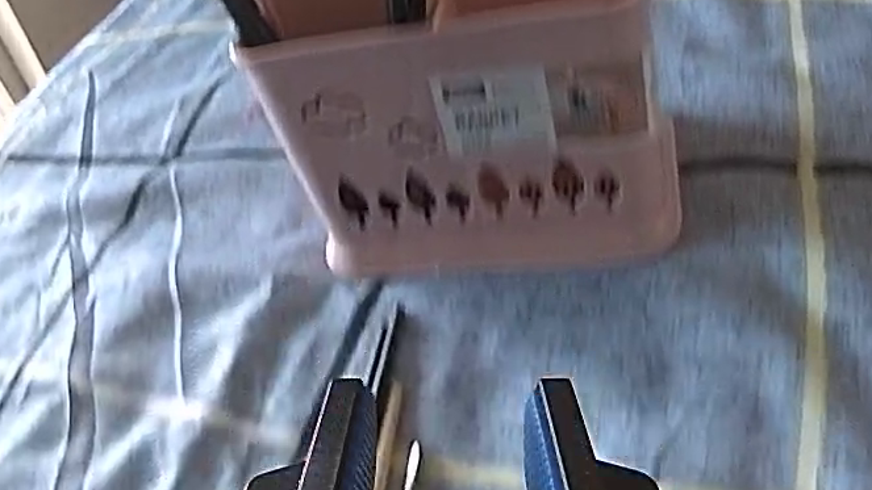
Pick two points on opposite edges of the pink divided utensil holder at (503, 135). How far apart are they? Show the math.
Real size ≈ 13.9 cm
Edges: (251, 86), (650, 33)
Apparent size = √((650 - 251)² + (86 - 33)²) = 403 px
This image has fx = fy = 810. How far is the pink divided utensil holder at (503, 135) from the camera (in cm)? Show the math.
Depth = focal length × real size / apparent size = 810 × 13.9 / 403 = 27.9 cm
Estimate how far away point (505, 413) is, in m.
0.266
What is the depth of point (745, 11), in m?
0.411
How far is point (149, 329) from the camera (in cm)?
33.9
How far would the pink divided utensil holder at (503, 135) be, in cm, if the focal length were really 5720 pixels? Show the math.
Depth = focal length × real size / apparent size = 5720 × 13.9 / 403 = 197.3 cm
